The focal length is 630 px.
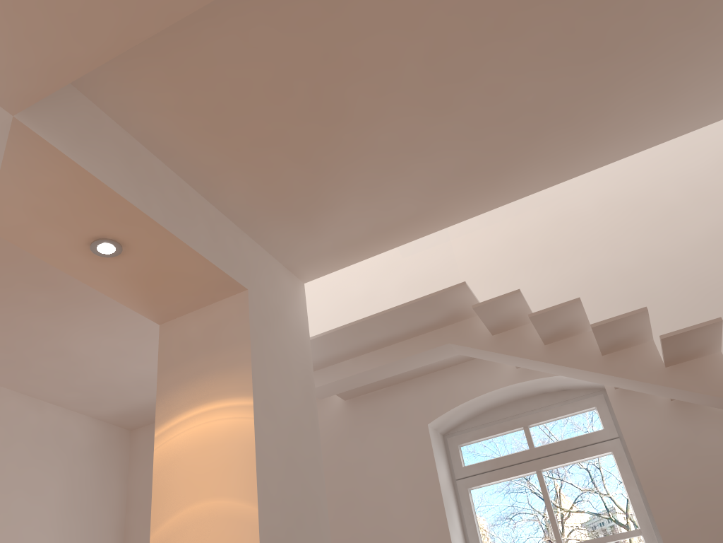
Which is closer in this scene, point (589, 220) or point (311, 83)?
point (311, 83)

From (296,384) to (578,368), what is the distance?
66.8 inches

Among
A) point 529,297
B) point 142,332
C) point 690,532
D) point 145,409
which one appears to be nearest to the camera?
point 690,532

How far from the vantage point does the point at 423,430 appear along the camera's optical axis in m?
4.75

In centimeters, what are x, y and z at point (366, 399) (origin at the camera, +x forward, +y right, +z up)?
(508, 4, -104)

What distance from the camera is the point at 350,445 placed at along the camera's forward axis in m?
4.96

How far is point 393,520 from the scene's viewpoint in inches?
179

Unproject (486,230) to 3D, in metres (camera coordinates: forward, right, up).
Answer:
(5.31, 1.06, 0.35)

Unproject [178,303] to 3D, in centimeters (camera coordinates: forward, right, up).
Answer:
(356, -104, -18)

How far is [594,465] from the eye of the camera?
19.9ft

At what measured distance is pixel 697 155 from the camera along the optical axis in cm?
478

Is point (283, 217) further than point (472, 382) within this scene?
No

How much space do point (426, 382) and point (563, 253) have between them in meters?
1.47

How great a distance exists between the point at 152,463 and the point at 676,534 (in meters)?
4.31

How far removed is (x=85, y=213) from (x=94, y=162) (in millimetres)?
279

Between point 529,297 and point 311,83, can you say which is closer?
point 311,83

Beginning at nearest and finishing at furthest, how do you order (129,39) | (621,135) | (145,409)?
(129,39), (621,135), (145,409)

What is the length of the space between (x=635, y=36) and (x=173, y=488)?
3.13 metres

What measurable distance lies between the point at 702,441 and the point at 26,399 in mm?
5008

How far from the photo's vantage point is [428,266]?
5399 millimetres

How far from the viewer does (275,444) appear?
3.22 metres

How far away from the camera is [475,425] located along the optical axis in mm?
4949

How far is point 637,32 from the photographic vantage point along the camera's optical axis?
292 centimetres
